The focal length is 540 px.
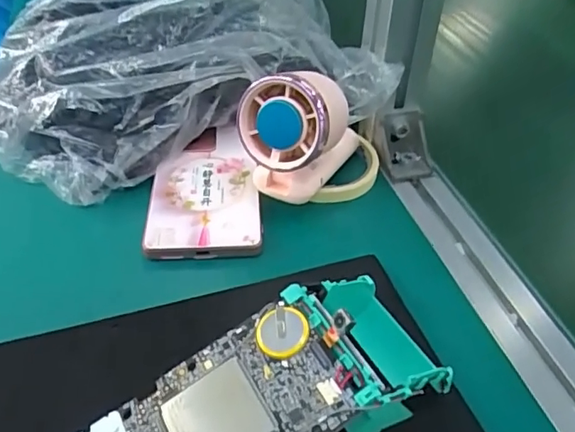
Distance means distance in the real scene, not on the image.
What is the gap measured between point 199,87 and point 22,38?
243mm

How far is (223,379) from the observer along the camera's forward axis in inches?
9.70

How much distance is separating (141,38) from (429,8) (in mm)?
223

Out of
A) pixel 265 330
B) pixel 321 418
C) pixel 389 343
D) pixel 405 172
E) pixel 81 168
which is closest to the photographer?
pixel 321 418

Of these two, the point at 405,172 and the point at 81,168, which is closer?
the point at 81,168

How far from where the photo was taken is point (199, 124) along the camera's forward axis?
0.415 metres

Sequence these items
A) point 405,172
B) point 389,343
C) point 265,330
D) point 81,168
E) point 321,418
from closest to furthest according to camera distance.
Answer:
point 321,418, point 265,330, point 389,343, point 81,168, point 405,172

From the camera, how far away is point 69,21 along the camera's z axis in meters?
0.510

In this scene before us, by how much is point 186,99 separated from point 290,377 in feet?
0.731

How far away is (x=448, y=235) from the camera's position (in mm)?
389

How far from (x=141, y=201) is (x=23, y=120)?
4.00 inches

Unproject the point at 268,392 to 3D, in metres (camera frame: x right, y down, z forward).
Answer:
(-0.008, 0.077, 0.236)

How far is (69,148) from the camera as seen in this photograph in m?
0.378

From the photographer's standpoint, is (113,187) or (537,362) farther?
(113,187)

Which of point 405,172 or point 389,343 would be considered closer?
point 389,343

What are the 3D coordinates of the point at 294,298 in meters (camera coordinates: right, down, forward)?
(0.003, 0.040, 0.261)

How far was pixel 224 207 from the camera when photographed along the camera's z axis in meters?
0.375

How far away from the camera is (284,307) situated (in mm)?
258

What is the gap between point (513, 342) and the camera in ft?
1.088

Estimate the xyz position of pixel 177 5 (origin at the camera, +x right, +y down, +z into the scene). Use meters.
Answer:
(-0.092, -0.177, 0.459)

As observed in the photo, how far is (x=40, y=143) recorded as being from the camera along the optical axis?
0.408m

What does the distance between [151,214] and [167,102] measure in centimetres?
8.3

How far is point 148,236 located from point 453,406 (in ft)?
0.677
